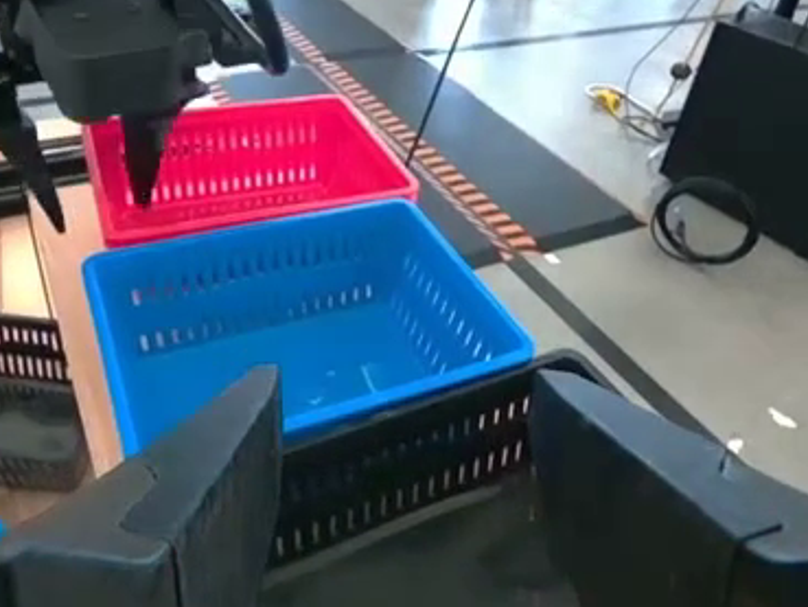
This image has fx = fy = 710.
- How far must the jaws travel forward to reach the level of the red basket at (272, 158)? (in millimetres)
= 330
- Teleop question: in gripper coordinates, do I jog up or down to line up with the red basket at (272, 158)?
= down
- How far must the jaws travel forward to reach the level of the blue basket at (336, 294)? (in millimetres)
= 231
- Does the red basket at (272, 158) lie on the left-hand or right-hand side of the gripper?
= left
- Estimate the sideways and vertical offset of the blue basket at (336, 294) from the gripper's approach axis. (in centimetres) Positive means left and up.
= [1.8, -8.1]
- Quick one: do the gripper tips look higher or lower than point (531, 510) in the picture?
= higher
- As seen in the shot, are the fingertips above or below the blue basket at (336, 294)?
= below
